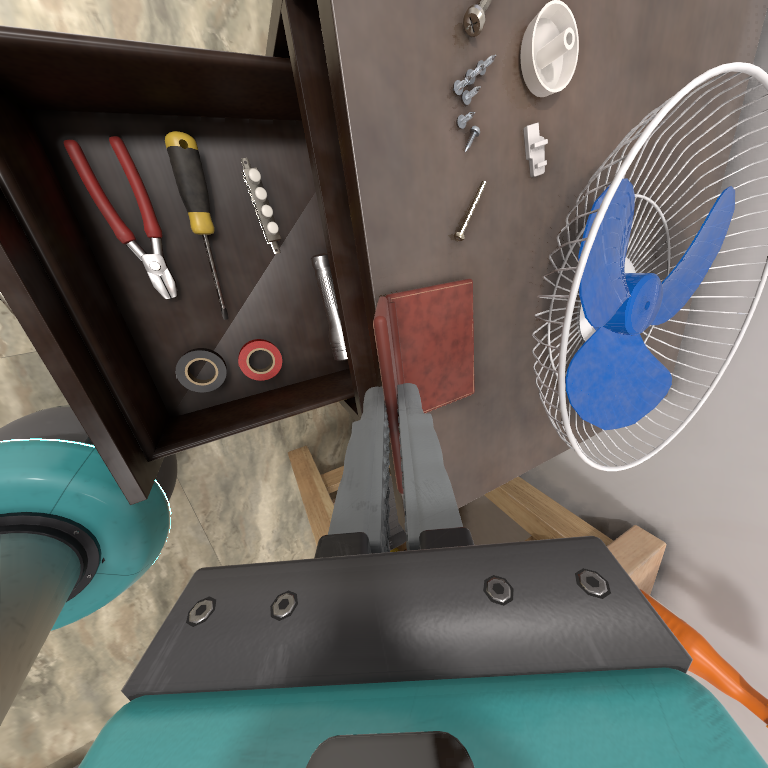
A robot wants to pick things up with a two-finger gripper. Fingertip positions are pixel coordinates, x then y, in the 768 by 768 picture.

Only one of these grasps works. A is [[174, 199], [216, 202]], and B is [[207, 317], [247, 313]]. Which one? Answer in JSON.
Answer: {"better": "A", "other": "off_balance"}

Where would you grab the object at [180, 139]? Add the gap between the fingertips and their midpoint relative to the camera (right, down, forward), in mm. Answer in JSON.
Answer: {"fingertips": [[167, 214], [230, 206]], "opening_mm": 74, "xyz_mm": [-236, -222, 377]}

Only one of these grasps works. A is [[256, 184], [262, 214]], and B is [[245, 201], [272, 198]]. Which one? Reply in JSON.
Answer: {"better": "B", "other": "too_narrow"}

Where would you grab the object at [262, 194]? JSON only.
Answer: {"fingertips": [[247, 210], [276, 204]]}

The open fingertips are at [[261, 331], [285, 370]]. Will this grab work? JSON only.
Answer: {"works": false, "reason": "blocked"}

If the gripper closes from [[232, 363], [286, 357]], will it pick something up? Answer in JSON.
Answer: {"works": true}

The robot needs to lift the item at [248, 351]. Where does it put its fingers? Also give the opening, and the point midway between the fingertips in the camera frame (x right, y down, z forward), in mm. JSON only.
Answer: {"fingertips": [[232, 366], [286, 351]], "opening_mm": 83, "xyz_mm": [-195, -40, 464]}

